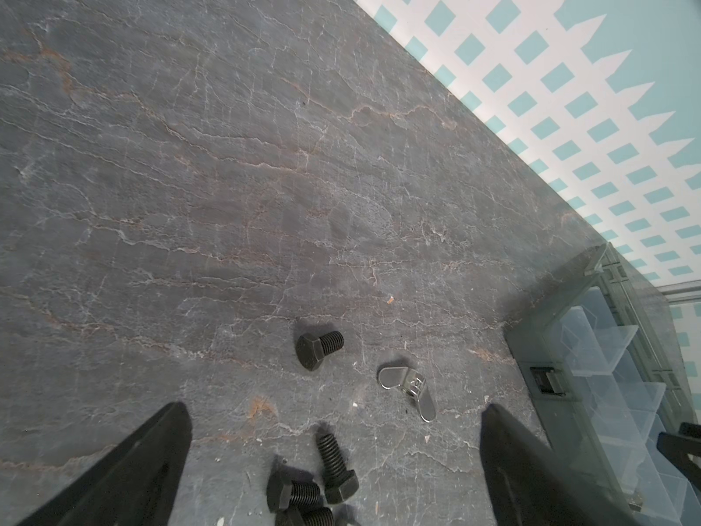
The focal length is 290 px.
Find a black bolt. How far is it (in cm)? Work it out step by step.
Pixel: (312, 347)
Edges: (299, 360), (334, 331)
Span in pixels = sqrt((334 - 299)^2 + (360 - 331)^2) = 45 px
Real span: about 3.2 cm
Distance = focal length * real span / span in pixels = 290 * 3.2 / 45 = 20.6 cm
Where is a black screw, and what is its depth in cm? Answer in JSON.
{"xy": [341, 479], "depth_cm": 19.1}
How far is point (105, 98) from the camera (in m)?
0.203
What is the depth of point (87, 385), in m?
0.158
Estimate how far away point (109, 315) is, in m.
0.171
